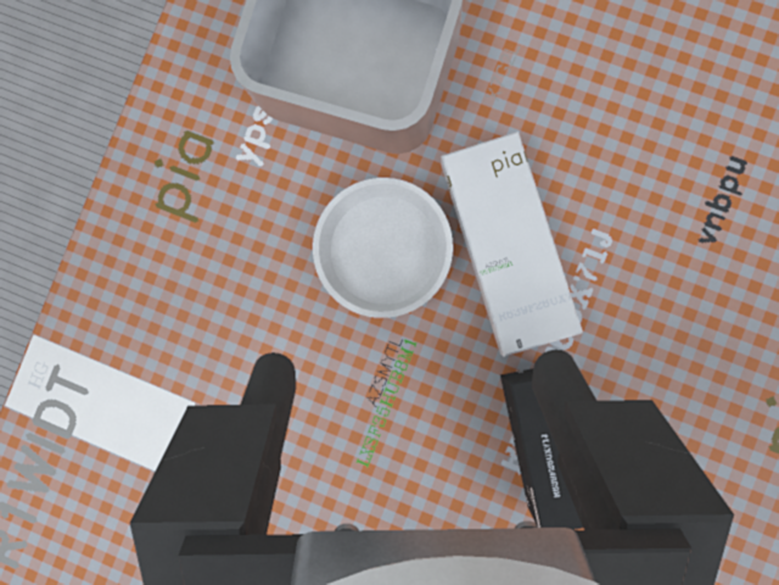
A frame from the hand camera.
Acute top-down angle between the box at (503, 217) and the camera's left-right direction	73 deg
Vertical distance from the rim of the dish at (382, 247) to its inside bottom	1.1 cm
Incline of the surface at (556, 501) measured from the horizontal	0 deg
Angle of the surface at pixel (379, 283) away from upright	90 deg
